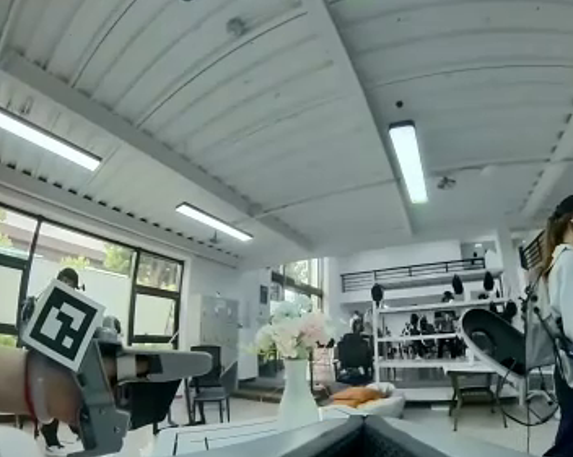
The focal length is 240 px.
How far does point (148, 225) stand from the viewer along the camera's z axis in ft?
14.31

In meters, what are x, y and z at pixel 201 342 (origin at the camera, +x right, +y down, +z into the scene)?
(-1.560, 1.852, 4.006)

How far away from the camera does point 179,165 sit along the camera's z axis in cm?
284.5

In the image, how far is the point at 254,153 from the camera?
2781 millimetres

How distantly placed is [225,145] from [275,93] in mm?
836

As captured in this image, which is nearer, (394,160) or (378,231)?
(394,160)

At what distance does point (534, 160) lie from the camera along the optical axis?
6.392 feet

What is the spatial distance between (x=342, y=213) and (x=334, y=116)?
176.8 cm

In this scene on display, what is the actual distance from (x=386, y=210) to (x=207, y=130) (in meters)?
2.53

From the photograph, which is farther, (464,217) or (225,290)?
(225,290)

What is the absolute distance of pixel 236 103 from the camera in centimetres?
221.7

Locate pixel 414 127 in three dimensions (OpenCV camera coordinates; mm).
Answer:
(904, -817, 1707)

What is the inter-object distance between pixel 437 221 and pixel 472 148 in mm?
1732

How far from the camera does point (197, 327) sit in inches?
162.14

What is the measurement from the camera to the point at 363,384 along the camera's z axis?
9.899 feet

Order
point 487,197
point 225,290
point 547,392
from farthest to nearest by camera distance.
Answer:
point 225,290 > point 487,197 > point 547,392

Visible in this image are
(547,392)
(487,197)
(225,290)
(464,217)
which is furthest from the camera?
(225,290)

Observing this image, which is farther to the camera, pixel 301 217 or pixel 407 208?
pixel 301 217

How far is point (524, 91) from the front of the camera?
1.43 m

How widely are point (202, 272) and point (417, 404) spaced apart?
14.793ft

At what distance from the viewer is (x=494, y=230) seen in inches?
118.91

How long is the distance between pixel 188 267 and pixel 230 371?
8.741 feet

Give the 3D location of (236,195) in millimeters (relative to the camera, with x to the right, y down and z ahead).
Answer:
(-667, -440, 3493)
